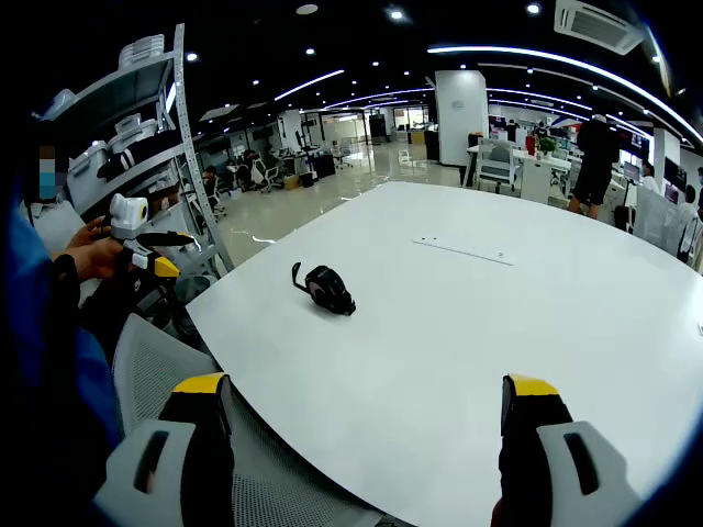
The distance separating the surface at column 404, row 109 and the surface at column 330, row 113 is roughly 2.032 meters.
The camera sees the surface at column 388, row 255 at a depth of 0.619 meters.
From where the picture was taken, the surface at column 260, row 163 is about 4.771 meters away.
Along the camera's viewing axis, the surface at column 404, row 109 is 5.177 meters out.
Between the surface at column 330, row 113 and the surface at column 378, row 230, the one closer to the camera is the surface at column 378, row 230.
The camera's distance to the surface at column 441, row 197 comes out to 0.971 meters.
